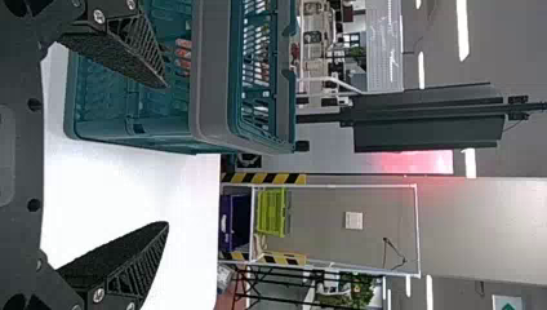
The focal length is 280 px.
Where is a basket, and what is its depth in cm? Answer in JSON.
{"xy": [176, 119], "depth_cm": 32.0}
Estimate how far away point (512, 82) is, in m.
2.908
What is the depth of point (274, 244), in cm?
230.7
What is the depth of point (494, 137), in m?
1.394
